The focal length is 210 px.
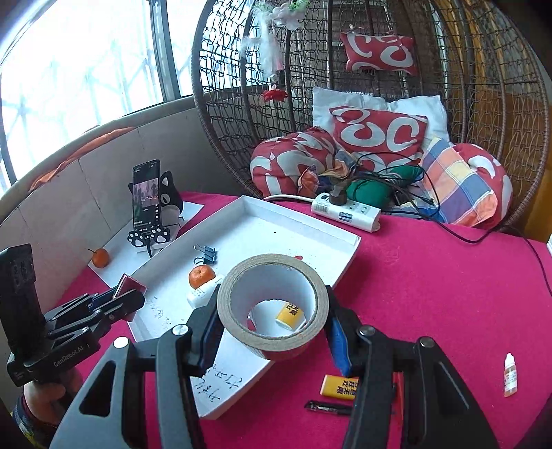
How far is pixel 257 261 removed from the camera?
10.5 cm

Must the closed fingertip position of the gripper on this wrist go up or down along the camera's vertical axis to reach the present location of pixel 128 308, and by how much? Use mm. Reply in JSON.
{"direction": "down", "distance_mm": 31}

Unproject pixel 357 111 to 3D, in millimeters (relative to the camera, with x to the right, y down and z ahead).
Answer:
(311, -453, 654)

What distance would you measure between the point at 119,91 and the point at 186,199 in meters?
0.545

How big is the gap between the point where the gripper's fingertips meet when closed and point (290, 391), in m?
0.138

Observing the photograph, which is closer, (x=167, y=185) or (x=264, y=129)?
(x=167, y=185)

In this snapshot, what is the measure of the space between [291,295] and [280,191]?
0.375 m

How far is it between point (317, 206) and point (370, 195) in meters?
0.159

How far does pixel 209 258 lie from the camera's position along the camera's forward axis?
34.0 centimetres

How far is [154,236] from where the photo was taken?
1.227 ft

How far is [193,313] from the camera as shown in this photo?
8.9 cm

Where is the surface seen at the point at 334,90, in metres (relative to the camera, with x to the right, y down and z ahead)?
(0.261, -0.608, 0.734)

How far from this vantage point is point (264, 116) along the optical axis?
66.8cm

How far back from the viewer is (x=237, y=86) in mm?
569

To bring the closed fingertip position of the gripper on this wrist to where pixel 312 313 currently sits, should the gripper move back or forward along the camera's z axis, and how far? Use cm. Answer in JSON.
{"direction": "back", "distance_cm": 3.5}

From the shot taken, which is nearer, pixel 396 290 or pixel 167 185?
pixel 396 290

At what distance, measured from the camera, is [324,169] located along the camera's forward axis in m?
0.549

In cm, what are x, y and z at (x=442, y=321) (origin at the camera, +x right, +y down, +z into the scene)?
(21.9, 11.4, 19.2)

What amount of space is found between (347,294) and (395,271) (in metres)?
0.086

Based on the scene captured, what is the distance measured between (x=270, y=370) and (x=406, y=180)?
58.9cm

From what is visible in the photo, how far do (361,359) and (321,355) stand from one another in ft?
0.555

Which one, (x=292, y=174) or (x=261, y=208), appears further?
(x=292, y=174)

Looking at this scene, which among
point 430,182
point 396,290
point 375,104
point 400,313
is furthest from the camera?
point 375,104

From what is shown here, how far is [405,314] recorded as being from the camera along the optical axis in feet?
0.715

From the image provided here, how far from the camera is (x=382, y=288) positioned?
0.258 m

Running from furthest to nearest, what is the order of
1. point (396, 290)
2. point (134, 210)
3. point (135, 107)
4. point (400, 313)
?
1. point (135, 107)
2. point (134, 210)
3. point (396, 290)
4. point (400, 313)

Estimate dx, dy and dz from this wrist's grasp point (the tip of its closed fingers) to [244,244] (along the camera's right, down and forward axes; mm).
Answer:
(-53, -16, 241)
